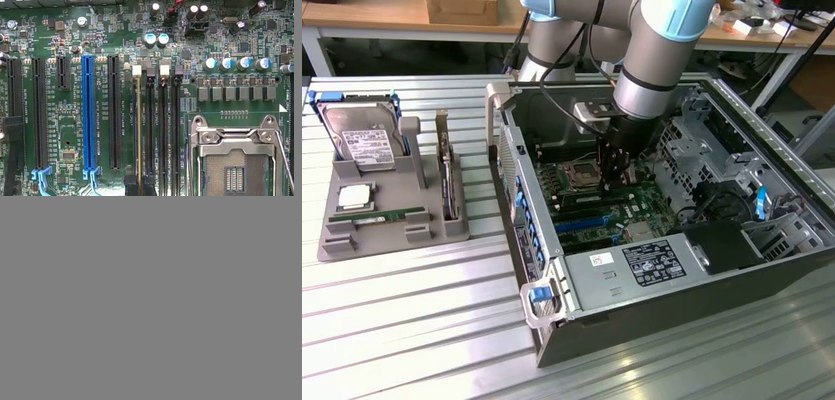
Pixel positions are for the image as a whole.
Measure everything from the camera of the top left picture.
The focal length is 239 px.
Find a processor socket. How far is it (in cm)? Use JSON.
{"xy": [235, 171], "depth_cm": 19.0}
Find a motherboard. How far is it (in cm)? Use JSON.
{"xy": [68, 47], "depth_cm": 19.6}
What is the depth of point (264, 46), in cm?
18.8
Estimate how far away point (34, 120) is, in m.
0.192
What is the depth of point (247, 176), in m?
0.190
